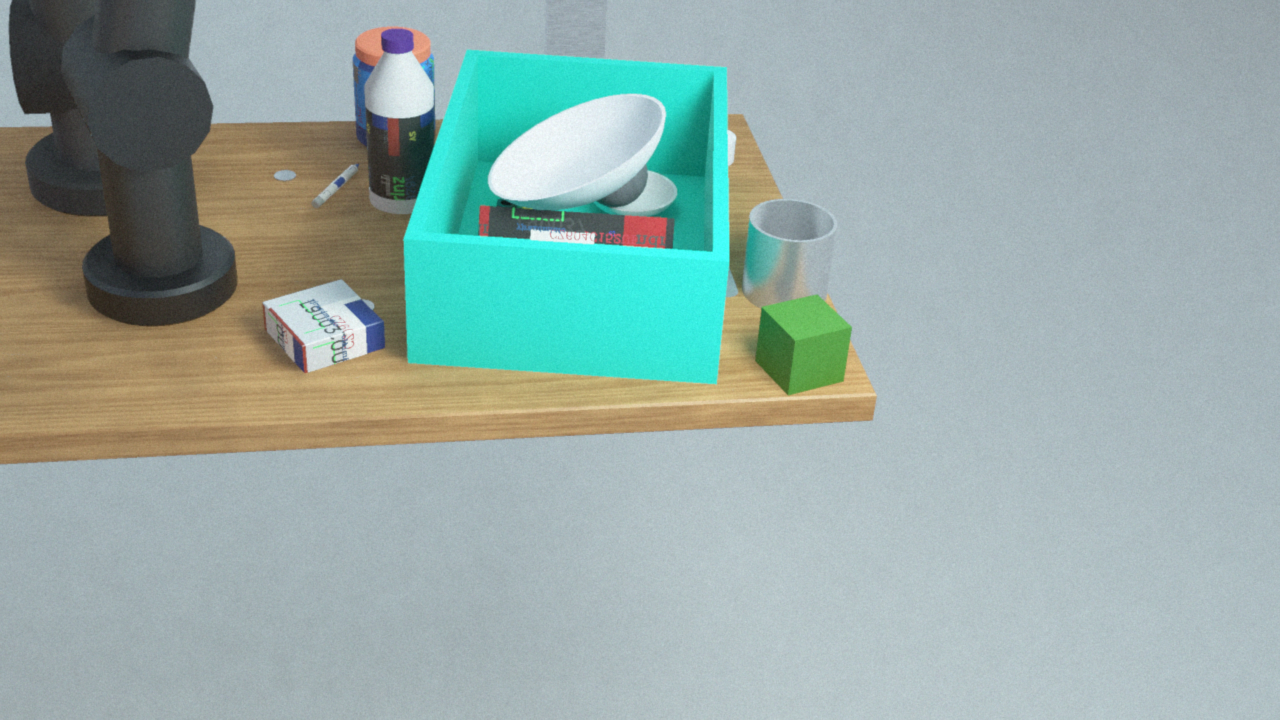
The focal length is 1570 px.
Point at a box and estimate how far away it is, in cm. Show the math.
Pixel: (323, 325)
Edges: (275, 340), (373, 311)
Size in the image = √((373 - 275)² + (340 - 311)²) = 102 px
Real size ≈ 8.4 cm
Distance from the camera = focal length × real size / size in the image = 1570 × 8.4 / 102 = 129.3 cm
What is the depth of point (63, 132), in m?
1.479
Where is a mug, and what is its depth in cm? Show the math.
Pixel: (787, 259)
Edges: (746, 250), (831, 259)
Size in the image = √((831 - 746)² + (259 - 250)²) = 85 px
Real size ≈ 7.5 cm
Distance from the camera = focal length × real size / size in the image = 1570 × 7.5 / 85 = 138.5 cm
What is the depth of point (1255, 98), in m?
4.083
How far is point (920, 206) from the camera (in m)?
3.492
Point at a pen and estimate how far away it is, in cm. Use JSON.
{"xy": [335, 186], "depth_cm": 155.2}
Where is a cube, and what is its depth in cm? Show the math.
Pixel: (803, 344)
Edges: (756, 355), (850, 333)
Size in the image = √((850 - 756)² + (355 - 333)²) = 97 px
Real size ≈ 8.4 cm
Distance from the camera = focal length × real size / size in the image = 1570 × 8.4 / 97 = 136.0 cm
